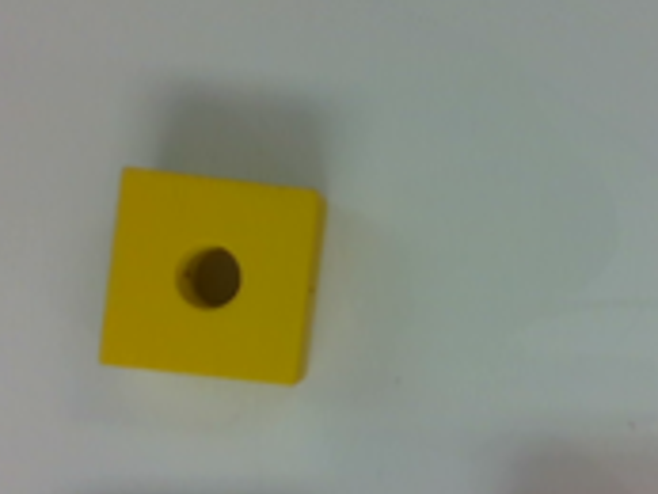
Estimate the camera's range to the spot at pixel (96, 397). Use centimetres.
Looks like 31.5 centimetres.
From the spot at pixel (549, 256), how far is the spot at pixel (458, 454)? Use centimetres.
Somewhere around 5.8 centimetres.
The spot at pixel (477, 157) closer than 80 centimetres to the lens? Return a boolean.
true
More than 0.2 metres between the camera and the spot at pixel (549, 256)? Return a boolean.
true
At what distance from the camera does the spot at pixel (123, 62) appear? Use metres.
The depth is 0.320 metres.
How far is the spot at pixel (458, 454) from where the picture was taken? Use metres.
Roughly 0.307 metres from the viewpoint.
